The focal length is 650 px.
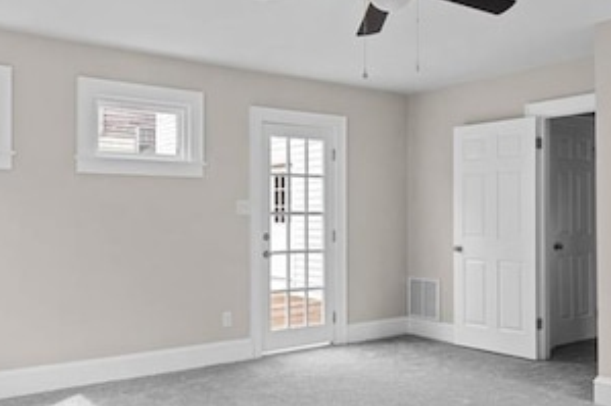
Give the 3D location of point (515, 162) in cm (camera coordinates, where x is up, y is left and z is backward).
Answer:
(34, -183, -581)

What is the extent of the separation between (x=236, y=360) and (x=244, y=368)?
0.87ft

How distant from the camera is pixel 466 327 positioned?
6142mm

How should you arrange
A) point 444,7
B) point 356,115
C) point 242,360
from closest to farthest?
point 444,7
point 242,360
point 356,115

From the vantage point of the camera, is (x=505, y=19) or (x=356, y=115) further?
(x=356, y=115)

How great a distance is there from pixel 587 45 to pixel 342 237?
2.62 metres

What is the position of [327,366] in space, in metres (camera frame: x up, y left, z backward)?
(-1.35, -0.18, -5.28)

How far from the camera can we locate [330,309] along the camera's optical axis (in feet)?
20.4

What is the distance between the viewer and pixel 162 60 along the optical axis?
5194 mm

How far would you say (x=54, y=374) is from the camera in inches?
176

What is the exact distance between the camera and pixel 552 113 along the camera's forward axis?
5595mm

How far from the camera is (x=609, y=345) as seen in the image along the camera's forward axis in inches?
166

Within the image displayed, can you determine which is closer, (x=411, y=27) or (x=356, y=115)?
(x=411, y=27)

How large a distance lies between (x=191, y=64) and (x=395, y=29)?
1.73m

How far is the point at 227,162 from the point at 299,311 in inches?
60.8

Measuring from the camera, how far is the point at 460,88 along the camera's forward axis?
252 inches

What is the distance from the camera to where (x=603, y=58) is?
4395 millimetres

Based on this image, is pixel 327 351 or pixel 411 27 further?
pixel 327 351

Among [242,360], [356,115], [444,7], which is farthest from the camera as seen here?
[356,115]

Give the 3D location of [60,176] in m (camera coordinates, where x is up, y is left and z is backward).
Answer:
(0.18, 1.75, -4.62)

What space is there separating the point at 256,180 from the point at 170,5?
1.98 meters

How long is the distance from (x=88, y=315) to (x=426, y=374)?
8.53ft

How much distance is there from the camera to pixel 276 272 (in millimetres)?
5857
